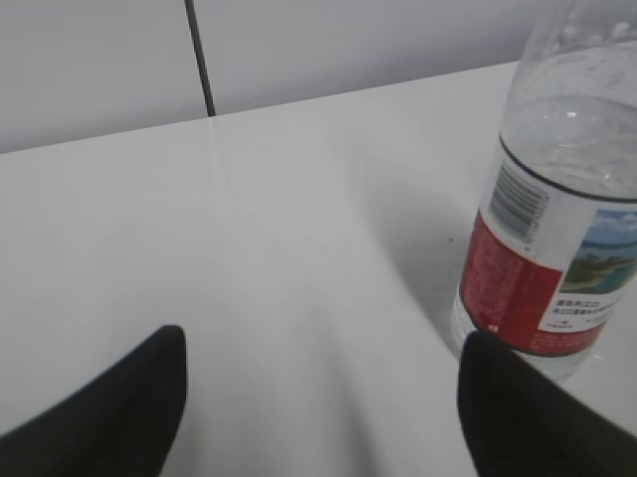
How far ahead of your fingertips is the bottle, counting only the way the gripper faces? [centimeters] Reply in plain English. Moving straight along its axis, the tool tip reaches the level of the bottle after 5.5 cm.
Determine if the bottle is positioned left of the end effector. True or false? False.
